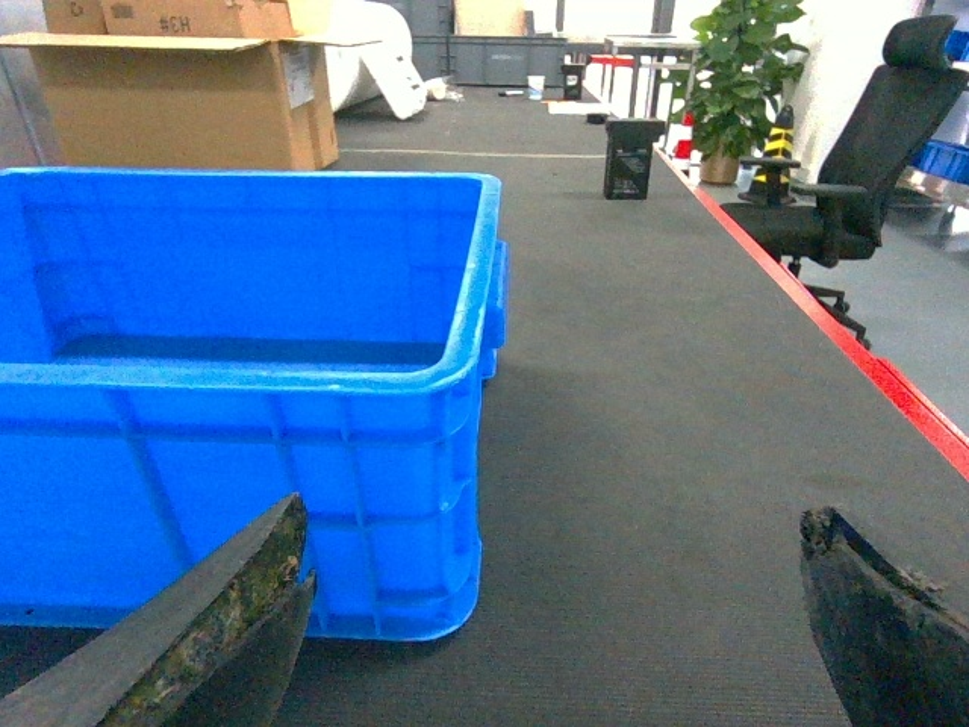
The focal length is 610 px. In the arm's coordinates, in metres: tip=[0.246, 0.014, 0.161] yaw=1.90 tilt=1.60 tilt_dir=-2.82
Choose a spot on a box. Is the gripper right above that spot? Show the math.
Box: pixel (229, 471)
Spot straight below the gripper: below the picture
Offset right in the picture ≈ -0.125 m
Offset up in the picture ≈ 0.129 m
Picture right, in the arm's axes = (cos(yaw), sin(yaw)) = (cos(1.90), sin(1.90)) = (-0.323, 0.946)
Picture up, in the arm's axes = (-sin(yaw), cos(yaw)) = (-0.946, -0.323)
Move = offset right · picture right + offset up · picture up = -0.125 · (-0.323, 0.946) + 0.129 · (-0.946, -0.323) = (-0.082, -0.160) m
Goal = tip + move = (0.246, 0.014) + (-0.082, -0.160) = (0.164, -0.146) m
Length of the move = √((-0.082)² + (-0.160)²) = 0.180 m
Lined up (within 0.02 m)? 0.180 ≥ 0.02, so no
